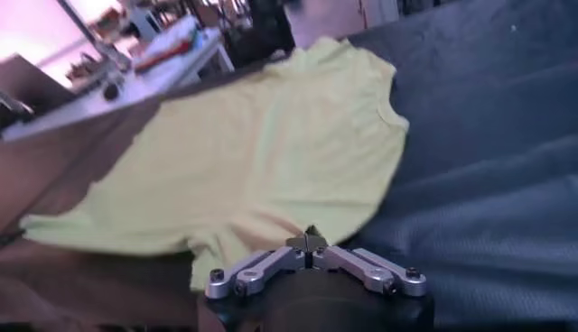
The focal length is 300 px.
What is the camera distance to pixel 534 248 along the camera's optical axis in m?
0.241

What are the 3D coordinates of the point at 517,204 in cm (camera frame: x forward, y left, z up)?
(27.9, -21.4, -3.1)

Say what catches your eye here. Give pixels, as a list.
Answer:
- T-shirt (272,153)

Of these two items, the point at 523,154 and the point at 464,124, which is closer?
the point at 523,154

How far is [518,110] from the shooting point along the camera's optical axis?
379 mm

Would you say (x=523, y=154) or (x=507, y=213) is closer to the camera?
(x=507, y=213)

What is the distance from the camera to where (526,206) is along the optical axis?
0.273 metres

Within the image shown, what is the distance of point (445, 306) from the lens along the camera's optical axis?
0.234 meters

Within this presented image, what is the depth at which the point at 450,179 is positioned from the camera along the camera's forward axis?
1.109 ft

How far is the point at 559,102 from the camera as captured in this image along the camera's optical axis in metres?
0.361

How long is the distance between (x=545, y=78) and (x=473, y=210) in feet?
0.850

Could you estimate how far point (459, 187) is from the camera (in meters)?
0.325

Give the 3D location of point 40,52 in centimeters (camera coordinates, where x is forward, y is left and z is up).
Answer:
(316.7, 269.0, 127.0)

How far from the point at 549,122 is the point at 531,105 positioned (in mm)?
43

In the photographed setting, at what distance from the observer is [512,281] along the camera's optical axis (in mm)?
229

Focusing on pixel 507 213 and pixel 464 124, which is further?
pixel 464 124

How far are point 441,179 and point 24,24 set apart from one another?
4319mm

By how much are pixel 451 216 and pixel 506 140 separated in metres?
0.137
